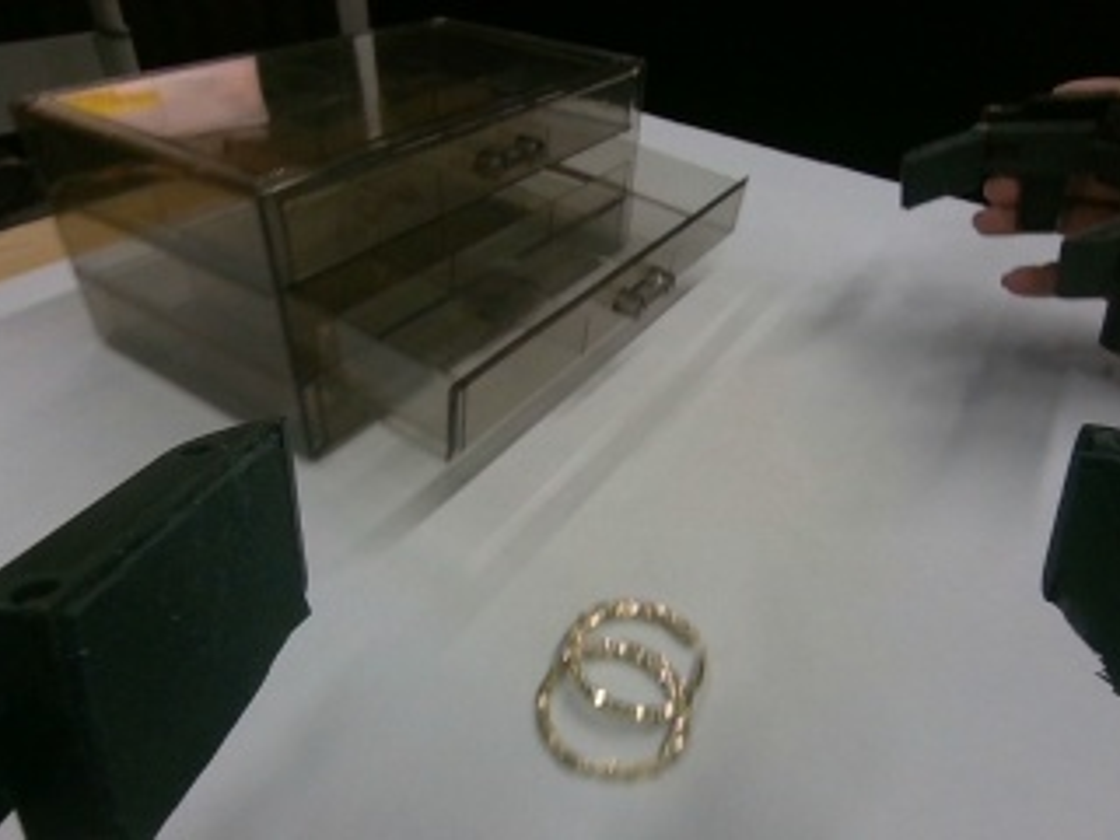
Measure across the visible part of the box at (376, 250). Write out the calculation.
True span ≈ 30.3 cm
Edge pixels: (90, 304), (744, 182)
Apparent span = sqrt((744 - 90)^2 + (304 - 182)^2) = 665 px
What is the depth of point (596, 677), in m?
0.228
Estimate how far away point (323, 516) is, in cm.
26.9
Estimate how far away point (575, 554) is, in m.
0.264
